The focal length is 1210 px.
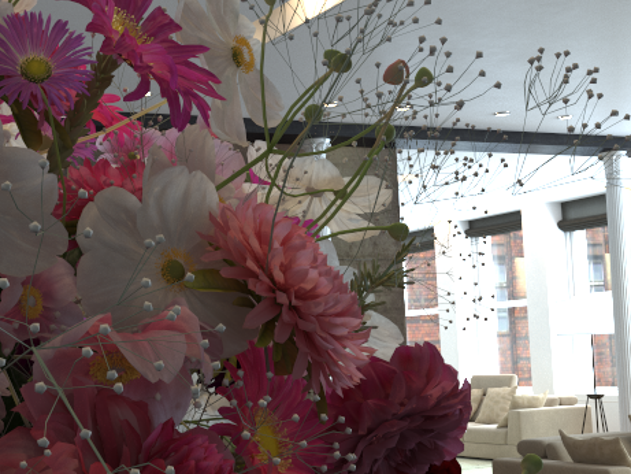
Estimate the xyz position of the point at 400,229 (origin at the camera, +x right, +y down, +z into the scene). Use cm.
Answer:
(3, 0, 47)

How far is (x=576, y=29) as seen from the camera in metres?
6.91

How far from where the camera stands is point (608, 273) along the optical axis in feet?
48.0

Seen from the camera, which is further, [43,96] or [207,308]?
[207,308]

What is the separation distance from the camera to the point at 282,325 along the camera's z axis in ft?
1.27

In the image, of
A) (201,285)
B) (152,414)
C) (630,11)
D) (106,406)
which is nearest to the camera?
(106,406)

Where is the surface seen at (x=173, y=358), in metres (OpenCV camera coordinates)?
(-0.04, 0.03, 0.34)

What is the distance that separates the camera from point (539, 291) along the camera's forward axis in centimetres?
1510

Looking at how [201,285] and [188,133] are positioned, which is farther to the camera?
[188,133]

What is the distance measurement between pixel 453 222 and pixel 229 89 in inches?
643

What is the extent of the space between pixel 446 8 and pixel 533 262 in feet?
30.3

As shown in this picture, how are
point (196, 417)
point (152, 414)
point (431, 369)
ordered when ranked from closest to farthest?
1. point (152, 414)
2. point (431, 369)
3. point (196, 417)

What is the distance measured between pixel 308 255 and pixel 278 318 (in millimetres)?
30

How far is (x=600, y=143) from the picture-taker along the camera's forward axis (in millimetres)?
10458

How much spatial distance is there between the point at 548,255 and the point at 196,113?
755 cm

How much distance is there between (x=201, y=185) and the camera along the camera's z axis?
1.33 feet

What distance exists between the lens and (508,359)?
635 inches

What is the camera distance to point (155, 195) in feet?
1.31

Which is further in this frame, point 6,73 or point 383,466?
point 383,466

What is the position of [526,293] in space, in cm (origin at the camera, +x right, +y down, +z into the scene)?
(269, 74, 1590)

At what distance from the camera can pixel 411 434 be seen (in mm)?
493

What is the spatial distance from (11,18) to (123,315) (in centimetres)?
10

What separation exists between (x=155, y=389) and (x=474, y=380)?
14859 mm
